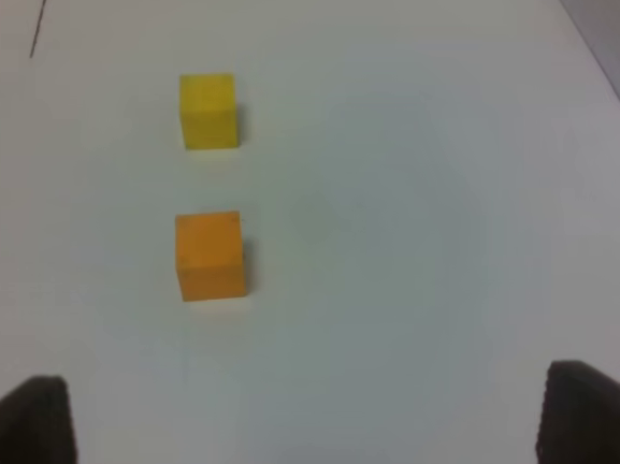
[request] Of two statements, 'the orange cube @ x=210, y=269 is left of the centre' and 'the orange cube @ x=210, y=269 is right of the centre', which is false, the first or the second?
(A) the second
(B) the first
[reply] (A) the second
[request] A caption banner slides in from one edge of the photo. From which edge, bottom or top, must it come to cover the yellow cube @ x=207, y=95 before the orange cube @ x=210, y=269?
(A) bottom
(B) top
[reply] (B) top
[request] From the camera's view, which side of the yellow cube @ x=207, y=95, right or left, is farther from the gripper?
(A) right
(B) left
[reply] (B) left
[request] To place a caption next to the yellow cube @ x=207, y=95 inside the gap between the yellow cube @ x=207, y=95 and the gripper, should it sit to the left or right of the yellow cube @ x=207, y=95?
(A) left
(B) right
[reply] (B) right
